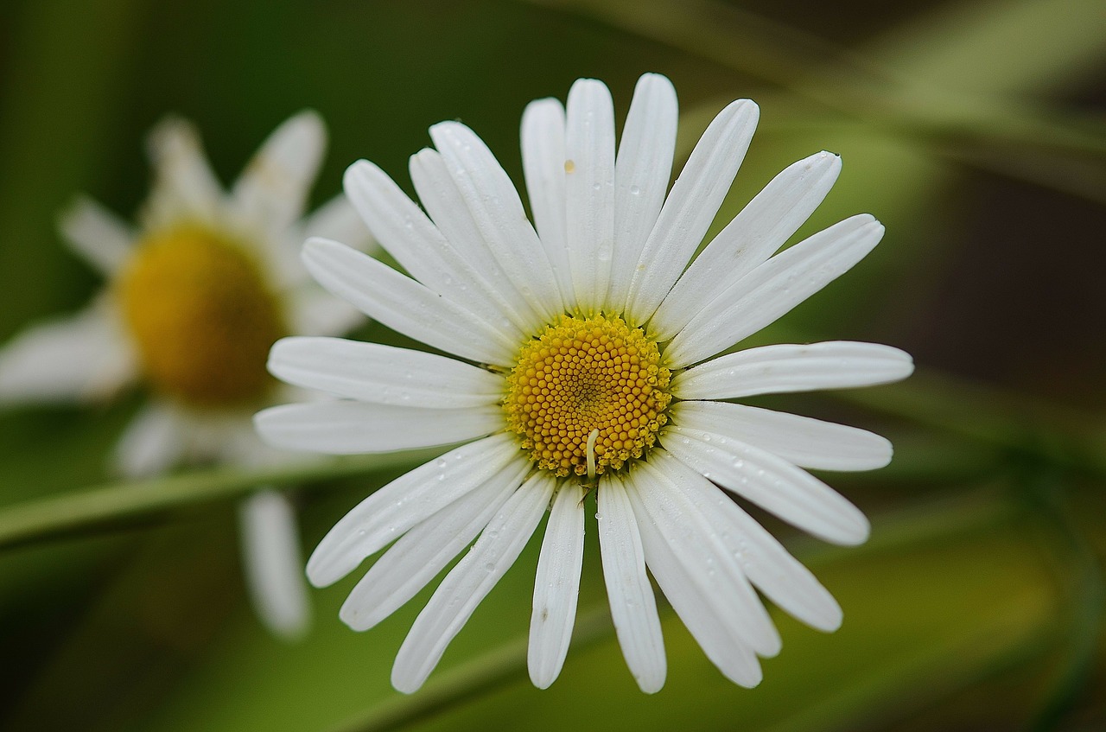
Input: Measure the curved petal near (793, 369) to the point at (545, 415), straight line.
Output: Approx. 2.2 cm
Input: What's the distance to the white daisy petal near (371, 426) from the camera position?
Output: Approx. 10.4 cm
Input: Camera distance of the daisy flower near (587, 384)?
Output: Approx. 10.7 cm
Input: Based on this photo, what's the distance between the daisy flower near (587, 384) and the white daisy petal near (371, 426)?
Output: Approx. 1.7 cm
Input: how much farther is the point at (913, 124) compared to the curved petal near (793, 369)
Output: Approx. 4.7 cm
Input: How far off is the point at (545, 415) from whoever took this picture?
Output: Approx. 10.8 cm
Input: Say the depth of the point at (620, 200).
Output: Approx. 10.3 cm
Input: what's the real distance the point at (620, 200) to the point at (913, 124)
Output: Approx. 5.2 cm
